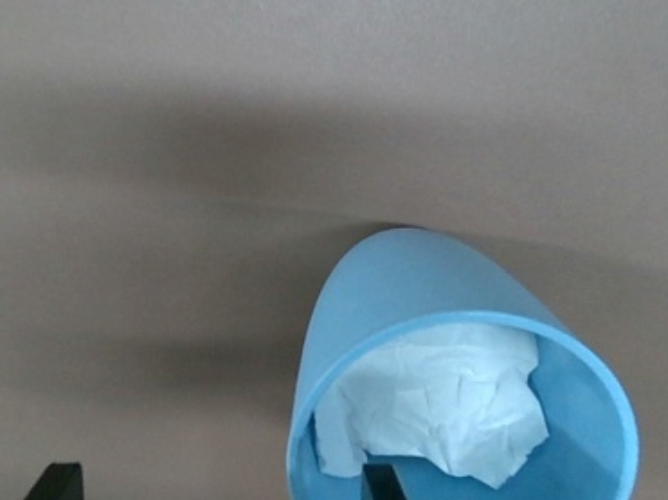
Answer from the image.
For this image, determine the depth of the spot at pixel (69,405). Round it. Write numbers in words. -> Eleven inches
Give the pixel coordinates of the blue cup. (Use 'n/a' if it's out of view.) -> (458,405)
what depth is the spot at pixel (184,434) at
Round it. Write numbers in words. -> Eleven inches
